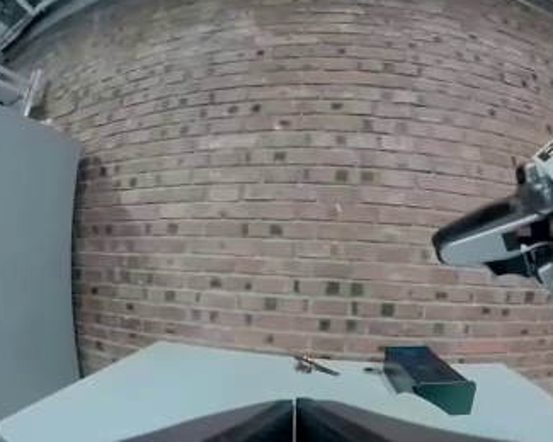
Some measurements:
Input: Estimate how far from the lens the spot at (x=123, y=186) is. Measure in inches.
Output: 36
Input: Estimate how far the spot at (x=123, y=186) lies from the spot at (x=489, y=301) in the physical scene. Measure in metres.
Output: 1.37
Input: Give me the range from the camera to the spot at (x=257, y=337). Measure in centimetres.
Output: 77
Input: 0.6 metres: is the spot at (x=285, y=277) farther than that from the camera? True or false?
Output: True.
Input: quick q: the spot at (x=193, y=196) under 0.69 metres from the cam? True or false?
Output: False.
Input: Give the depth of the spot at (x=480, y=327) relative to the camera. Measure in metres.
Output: 0.65
